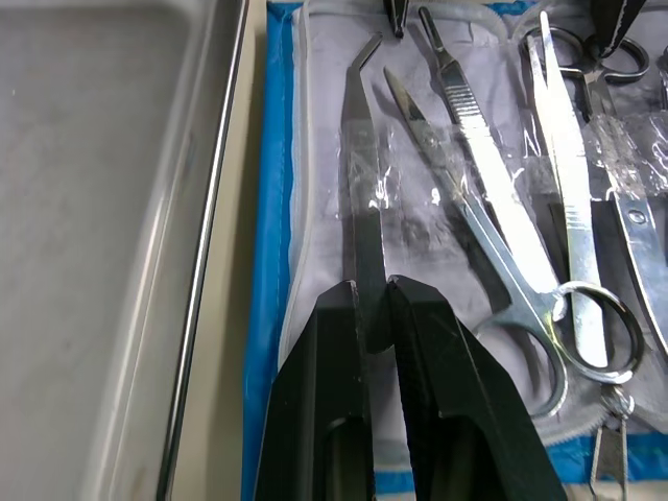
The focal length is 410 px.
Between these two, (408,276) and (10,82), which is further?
(10,82)

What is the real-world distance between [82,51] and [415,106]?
0.497 feet

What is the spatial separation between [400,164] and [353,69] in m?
0.048

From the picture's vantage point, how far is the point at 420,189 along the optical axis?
12.9cm

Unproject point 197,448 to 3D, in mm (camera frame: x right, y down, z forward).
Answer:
(-37, 54, 110)

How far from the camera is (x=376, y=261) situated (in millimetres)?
109

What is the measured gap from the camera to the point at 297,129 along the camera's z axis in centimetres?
14.2

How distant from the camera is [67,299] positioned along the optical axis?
132 millimetres

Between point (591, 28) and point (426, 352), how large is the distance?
6.04 inches

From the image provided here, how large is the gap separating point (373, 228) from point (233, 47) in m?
0.102

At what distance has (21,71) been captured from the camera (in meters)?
0.180

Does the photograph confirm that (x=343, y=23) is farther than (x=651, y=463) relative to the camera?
Yes

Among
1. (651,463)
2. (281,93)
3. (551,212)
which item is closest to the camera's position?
(651,463)

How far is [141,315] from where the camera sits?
0.127 m

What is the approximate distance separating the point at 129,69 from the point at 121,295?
103mm

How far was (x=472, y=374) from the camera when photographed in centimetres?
6.5

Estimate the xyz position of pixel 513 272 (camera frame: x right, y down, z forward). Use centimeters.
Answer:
(4.8, 0.7, 11.1)

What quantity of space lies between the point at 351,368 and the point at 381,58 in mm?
130

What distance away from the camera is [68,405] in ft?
0.387

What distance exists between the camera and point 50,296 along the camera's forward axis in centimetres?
13.3

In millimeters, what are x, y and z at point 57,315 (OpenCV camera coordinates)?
(-89, 22, 130)

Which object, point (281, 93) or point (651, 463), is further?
point (281, 93)

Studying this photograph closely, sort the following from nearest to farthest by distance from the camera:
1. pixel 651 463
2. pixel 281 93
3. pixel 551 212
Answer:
pixel 651 463
pixel 551 212
pixel 281 93
